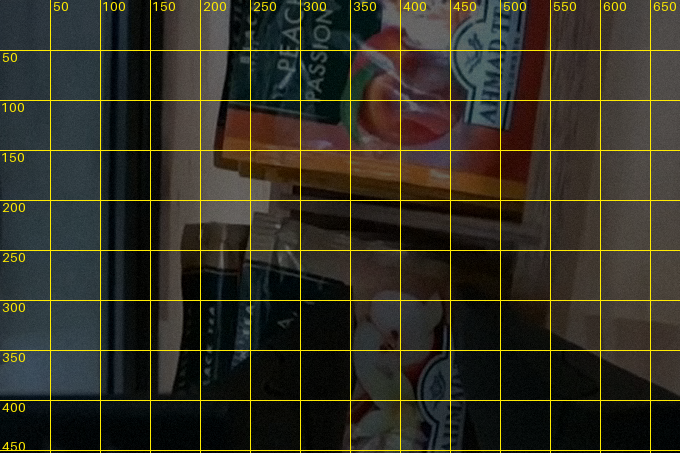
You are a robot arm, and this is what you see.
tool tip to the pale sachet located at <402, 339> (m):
0.01
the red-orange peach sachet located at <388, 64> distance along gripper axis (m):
0.01
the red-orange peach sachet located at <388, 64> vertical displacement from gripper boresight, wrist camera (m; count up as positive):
0.05
